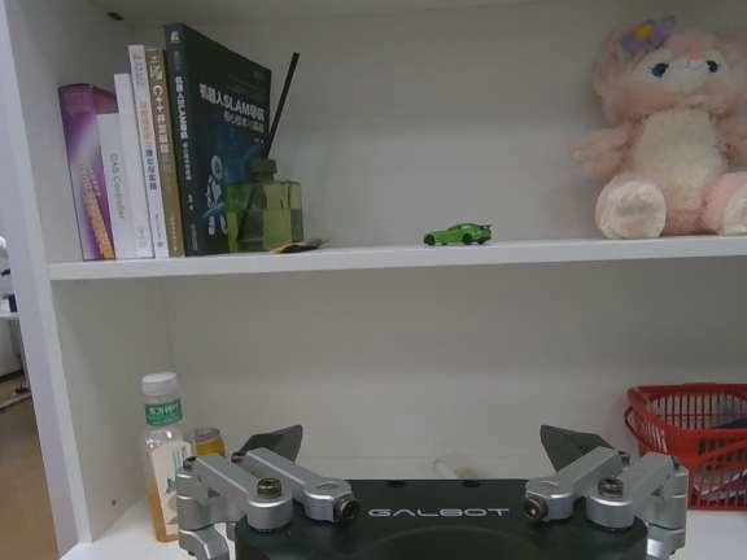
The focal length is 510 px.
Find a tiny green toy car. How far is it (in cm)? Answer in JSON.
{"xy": [457, 233], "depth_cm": 58.7}
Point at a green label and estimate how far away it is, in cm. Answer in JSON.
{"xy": [164, 414], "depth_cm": 61.1}
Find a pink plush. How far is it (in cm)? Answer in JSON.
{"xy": [687, 130], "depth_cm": 60.1}
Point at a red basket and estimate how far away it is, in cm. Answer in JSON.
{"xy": [706, 434], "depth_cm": 60.2}
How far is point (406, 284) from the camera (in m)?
0.781
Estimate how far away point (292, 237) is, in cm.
65.7
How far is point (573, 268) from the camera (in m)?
0.757
